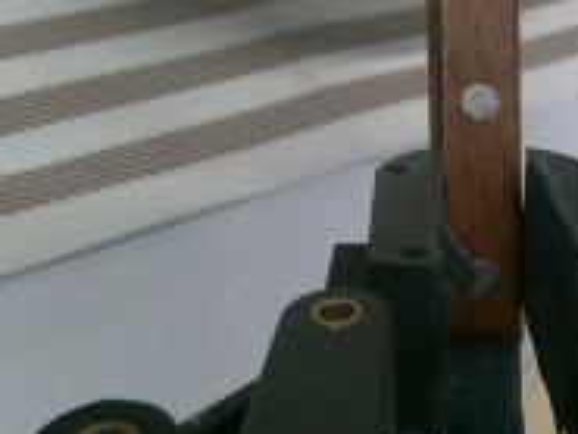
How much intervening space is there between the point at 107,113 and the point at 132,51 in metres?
0.02

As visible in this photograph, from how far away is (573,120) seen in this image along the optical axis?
0.676ft

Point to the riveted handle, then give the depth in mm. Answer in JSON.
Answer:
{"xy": [470, 60], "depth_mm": 99}

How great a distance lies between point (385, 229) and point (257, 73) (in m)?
0.13

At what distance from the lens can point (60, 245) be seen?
175 millimetres

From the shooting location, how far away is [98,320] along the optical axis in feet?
0.55

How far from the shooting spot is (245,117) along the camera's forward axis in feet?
0.64

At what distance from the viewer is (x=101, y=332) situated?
0.548 ft

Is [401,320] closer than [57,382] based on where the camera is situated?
Yes

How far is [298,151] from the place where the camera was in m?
0.19

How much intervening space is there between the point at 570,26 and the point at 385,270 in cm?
18.4

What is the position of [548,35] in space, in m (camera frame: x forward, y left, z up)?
(0.220, -0.089, 0.063)

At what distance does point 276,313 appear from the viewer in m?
0.17

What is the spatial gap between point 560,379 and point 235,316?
0.333 feet

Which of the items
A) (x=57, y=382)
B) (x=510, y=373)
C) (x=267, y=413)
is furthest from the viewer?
(x=57, y=382)

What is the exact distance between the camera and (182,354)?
0.546ft

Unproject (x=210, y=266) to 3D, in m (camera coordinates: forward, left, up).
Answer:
(0.176, 0.018, -0.012)

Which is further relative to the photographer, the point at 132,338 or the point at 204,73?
the point at 204,73
